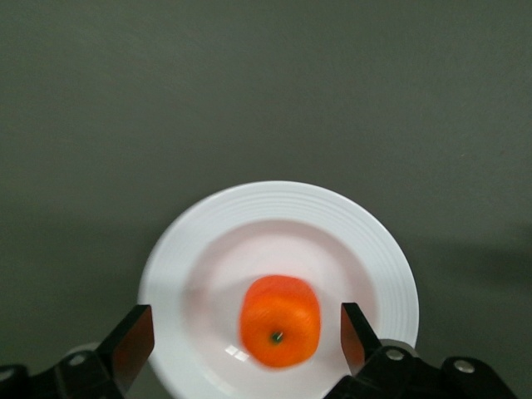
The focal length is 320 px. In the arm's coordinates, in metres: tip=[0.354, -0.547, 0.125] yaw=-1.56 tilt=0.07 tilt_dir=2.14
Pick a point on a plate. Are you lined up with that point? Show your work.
Plate: pixel (191, 249)
Spot straight below the gripper: (264, 257)
Gap right in the image: about -0.058 m
Gap up in the image: about 0.013 m
Image right, in the arm's axes = (cos(yaw), sin(yaw)) = (cos(-1.56), sin(-1.56)) = (0.011, -1.000)
Image up, in the arm's axes = (-sin(yaw), cos(yaw)) = (1.000, 0.011)
Move = gap right * image right + gap up * image up = -0.058 * (0.011, -1.000) + 0.013 * (1.000, 0.011) = (0.012, 0.058) m
Target = tip + move = (0.354, -0.547) + (0.012, 0.058) = (0.366, -0.489) m
Length of the move = sqrt(0.012^2 + 0.058^2) = 0.059 m
Lined up (within 0.02 m)? 0.059 >= 0.02, so no
